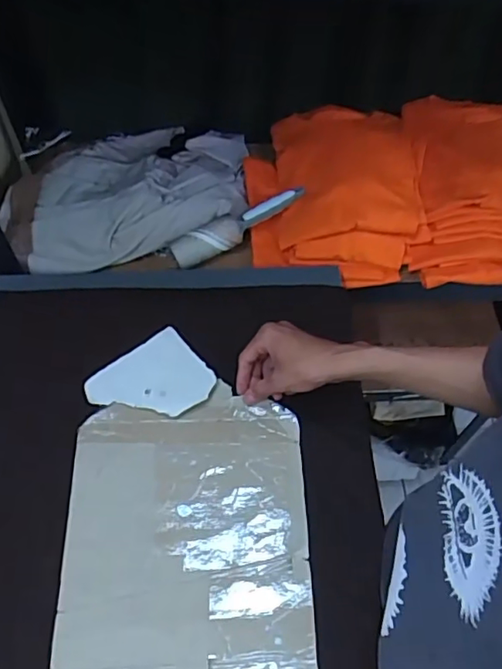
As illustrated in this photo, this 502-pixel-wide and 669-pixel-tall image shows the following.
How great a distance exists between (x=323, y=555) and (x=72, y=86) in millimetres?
761

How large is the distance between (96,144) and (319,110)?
1.243 ft

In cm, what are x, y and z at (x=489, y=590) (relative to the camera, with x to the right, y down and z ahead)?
(15.5, 16.7, 35.8)

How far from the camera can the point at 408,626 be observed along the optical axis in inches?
16.34

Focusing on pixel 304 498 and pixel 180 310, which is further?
pixel 180 310

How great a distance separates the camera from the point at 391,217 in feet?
2.718

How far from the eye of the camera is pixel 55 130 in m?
0.985

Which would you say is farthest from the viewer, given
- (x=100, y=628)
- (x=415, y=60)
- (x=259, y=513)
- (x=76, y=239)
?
(x=76, y=239)

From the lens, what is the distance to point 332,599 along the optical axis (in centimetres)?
59.4

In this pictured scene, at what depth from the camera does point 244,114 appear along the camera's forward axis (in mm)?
943

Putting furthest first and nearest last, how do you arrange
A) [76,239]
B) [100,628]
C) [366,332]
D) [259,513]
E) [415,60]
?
[366,332] → [76,239] → [415,60] → [259,513] → [100,628]

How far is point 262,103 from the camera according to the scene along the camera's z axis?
884mm

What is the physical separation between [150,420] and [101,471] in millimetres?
78

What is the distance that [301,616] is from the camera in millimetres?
558

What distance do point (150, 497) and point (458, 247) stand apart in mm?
566

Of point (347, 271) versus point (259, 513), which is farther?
point (347, 271)

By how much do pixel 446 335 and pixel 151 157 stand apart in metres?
0.729

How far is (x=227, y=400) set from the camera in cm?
68.6

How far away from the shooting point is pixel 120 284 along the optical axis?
788 mm

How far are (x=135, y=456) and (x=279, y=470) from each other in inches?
6.47

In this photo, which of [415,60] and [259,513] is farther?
[415,60]

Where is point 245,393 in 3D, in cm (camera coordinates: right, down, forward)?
(-0.7, 7.1, 67.9)

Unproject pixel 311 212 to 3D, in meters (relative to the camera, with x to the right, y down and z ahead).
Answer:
(0.089, -0.177, 0.842)
